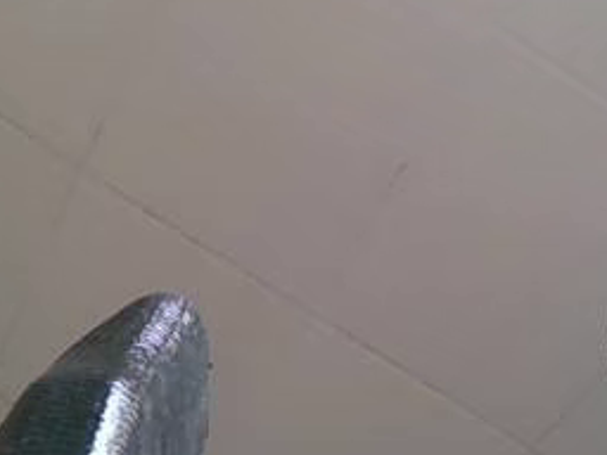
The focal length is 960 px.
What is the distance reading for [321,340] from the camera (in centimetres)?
69.7

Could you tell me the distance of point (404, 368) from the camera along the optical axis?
687mm

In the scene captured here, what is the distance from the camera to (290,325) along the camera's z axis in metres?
0.697

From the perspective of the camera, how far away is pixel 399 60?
587 millimetres

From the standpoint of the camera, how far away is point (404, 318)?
2.191 ft

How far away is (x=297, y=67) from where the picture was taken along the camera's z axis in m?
0.608

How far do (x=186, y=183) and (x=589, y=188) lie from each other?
10.66 inches

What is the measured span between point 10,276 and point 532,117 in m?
0.423

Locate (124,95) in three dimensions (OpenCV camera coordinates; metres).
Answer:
(-0.121, -0.088, 0.654)

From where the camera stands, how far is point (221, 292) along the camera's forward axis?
70.2 centimetres

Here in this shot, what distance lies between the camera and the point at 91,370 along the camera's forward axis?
0.077 meters

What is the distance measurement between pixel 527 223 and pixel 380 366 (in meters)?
0.158

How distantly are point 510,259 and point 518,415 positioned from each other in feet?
0.419

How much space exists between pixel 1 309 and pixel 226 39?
31.5 cm

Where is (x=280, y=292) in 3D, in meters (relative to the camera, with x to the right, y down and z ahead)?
(-0.016, 0.048, 0.687)

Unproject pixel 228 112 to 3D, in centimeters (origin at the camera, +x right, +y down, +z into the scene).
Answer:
(-4.9, -7.5, 63.7)

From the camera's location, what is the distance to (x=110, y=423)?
70mm
